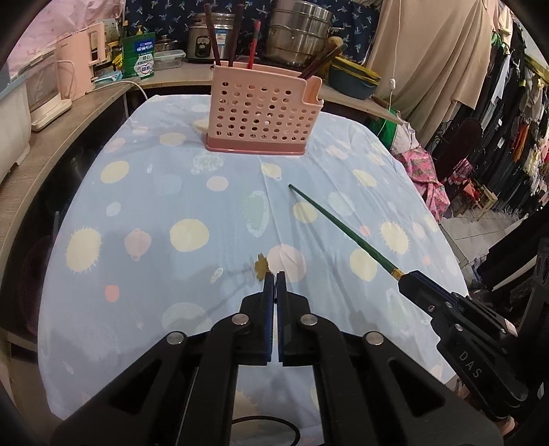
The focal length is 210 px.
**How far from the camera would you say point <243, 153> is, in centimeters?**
33.7 cm.

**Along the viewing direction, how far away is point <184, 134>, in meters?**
0.340 m.

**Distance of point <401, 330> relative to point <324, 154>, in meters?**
0.339 m.

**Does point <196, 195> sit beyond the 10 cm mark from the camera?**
Yes.

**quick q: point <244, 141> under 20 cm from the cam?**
No.

